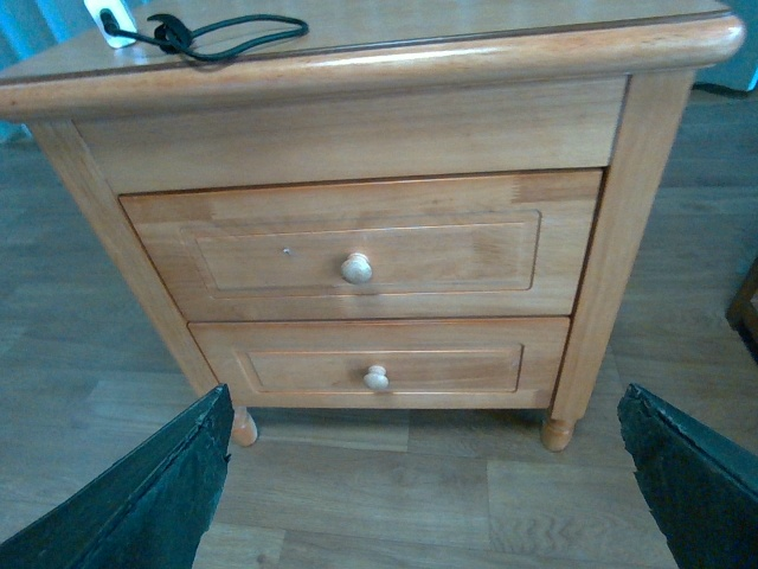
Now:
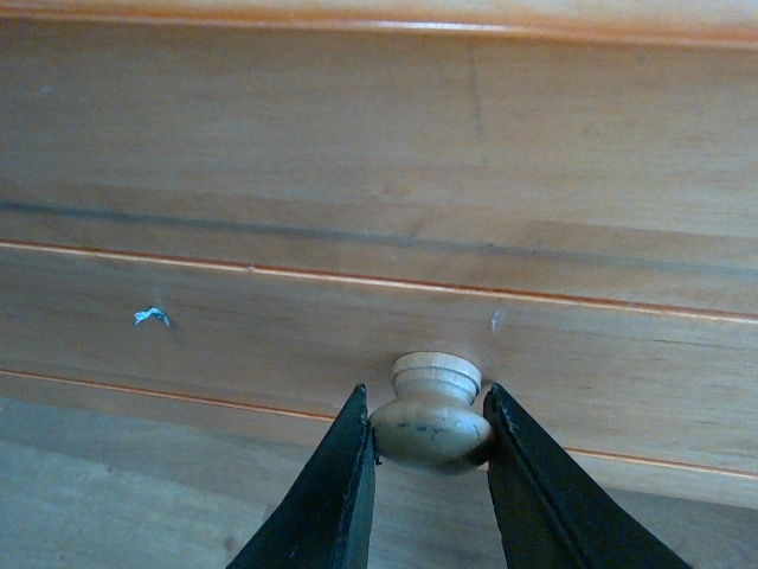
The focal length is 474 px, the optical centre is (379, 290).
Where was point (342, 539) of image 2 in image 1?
on the gripper
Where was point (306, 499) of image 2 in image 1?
on the gripper
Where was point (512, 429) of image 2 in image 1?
on the gripper
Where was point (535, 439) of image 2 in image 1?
on the gripper
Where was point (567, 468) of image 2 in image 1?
on the gripper
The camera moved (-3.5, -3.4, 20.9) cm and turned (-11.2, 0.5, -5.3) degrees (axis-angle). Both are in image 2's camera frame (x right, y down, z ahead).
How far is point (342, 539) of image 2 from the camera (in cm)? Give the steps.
In image 1: it moves with the camera, so can't triangulate
Depth by eye ~ 5.9 cm
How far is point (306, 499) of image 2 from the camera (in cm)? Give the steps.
In image 1: it moves with the camera, so can't triangulate
Depth by eye ~ 6.6 cm
